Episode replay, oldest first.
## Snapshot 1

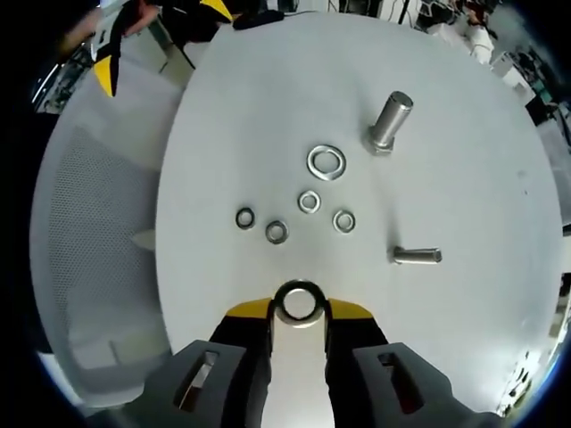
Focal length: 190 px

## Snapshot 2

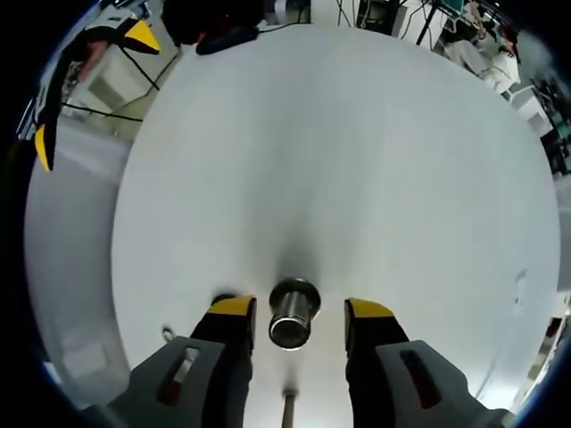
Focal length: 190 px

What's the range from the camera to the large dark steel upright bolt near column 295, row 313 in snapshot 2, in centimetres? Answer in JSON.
{"estimate_cm": 8.1}
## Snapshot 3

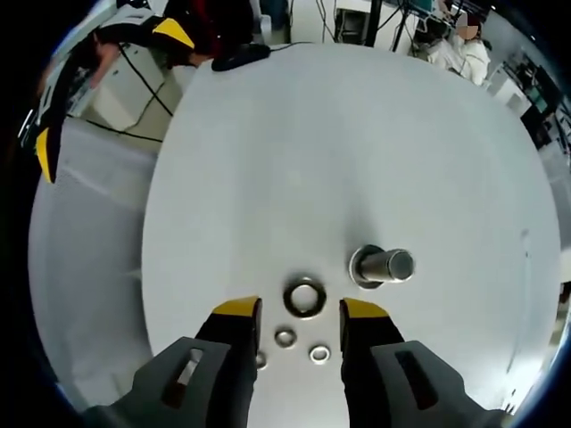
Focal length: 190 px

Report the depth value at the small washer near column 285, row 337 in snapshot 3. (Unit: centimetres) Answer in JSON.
{"estimate_cm": 13.7}
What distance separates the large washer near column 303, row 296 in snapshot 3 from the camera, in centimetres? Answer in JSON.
{"estimate_cm": 14.7}
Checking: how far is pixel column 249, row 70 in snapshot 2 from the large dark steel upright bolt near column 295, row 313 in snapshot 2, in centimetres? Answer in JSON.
{"estimate_cm": 25.6}
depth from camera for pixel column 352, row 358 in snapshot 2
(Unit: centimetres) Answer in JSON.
{"estimate_cm": 6.5}
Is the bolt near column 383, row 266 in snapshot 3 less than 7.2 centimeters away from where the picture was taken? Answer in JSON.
{"estimate": false}
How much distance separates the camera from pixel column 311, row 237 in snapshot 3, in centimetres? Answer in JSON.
{"estimate_cm": 16.0}
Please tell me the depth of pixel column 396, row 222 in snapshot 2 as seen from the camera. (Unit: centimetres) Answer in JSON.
{"estimate_cm": 13.8}
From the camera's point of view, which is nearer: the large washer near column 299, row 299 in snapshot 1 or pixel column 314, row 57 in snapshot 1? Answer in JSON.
{"estimate": "large washer near column 299, row 299 in snapshot 1"}
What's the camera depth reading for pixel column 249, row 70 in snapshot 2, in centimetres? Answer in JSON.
{"estimate_cm": 18.0}
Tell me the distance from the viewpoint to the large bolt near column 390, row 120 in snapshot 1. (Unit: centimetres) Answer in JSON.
{"estimate_cm": 11.6}
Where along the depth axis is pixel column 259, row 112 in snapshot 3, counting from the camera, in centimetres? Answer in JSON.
{"estimate_cm": 20.5}
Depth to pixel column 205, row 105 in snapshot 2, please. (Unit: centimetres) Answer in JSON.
{"estimate_cm": 17.4}
